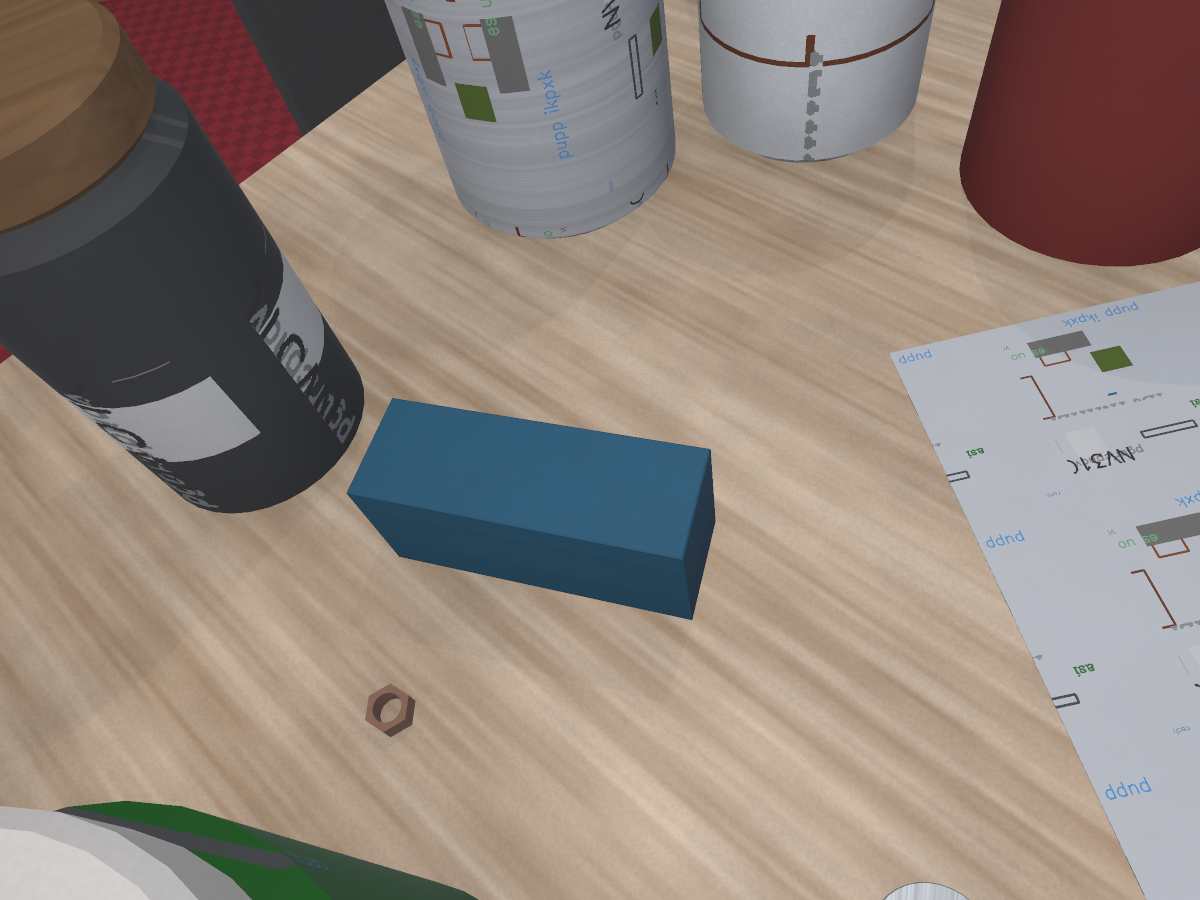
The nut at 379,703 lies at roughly 20 cm from the camera.
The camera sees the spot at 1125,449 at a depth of 20 cm.
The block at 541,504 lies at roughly 18 cm from the camera.
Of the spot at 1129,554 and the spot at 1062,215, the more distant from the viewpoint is the spot at 1062,215.
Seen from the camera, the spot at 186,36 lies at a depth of 202 cm.
